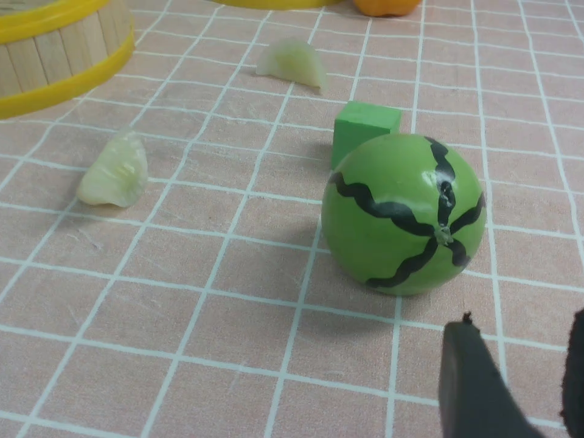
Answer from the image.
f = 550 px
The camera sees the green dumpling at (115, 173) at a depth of 32 centimetres.
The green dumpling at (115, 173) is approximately 3 centimetres in width.
